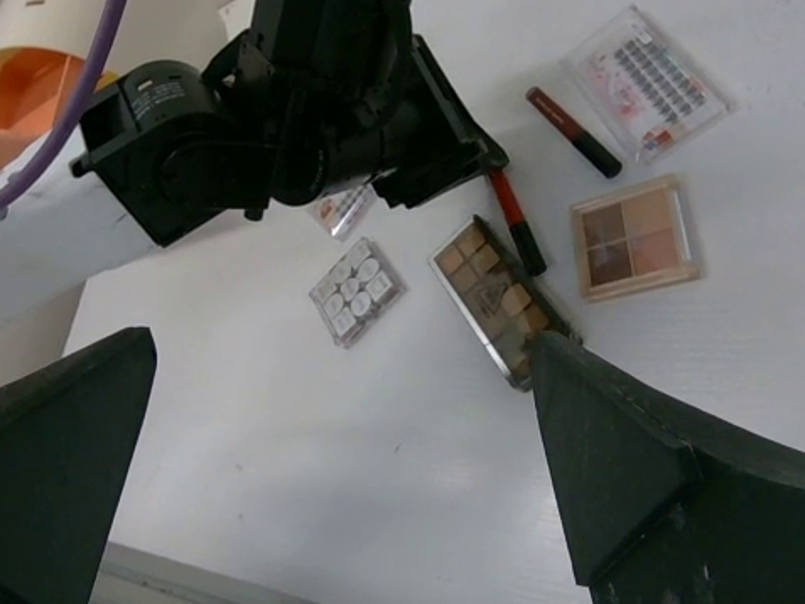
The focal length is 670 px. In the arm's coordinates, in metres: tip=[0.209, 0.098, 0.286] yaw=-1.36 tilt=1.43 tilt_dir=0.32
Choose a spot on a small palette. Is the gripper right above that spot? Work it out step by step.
Small palette: at (632, 243)
Where the gripper would land: (705, 507)
Offset right in the picture: about -0.004 m
Offset up in the picture: about 0.153 m
Picture right, in the arm's axes = (cos(yaw), sin(yaw)) = (cos(-1.36), sin(-1.36)) = (0.209, -0.978)
Picture up, in the arm's axes = (-sin(yaw), cos(yaw)) = (0.978, 0.209)
Move = offset right * picture right + offset up * picture up = -0.004 * (0.209, -0.978) + 0.153 * (0.978, 0.209) = (0.149, 0.036) m
Goal = tip + move = (0.209, 0.098) + (0.149, 0.036) = (0.358, 0.134) m
Length of the move = sqrt(0.149^2 + 0.036^2) = 0.153 m
Lined up (within 0.02 m)? 0.153 >= 0.02, so no
